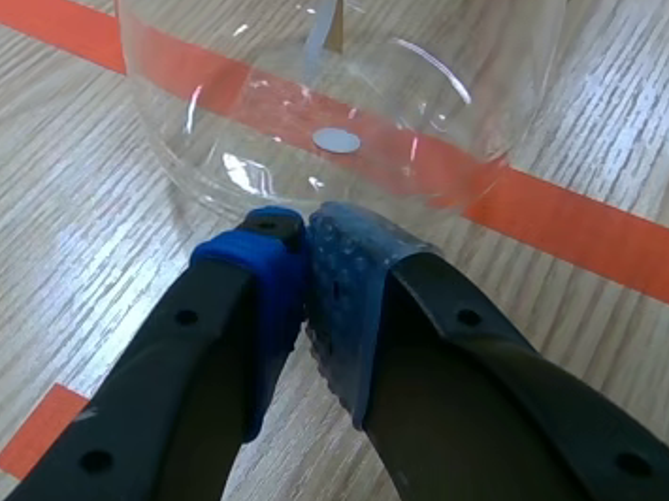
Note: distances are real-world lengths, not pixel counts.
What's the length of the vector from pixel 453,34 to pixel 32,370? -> approximately 0.146 m
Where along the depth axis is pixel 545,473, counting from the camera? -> approximately 0.074 m
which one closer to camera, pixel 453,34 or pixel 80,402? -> pixel 80,402
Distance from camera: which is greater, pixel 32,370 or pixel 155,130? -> pixel 155,130
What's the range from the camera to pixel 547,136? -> approximately 0.193 m
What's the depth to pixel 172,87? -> approximately 0.201 m
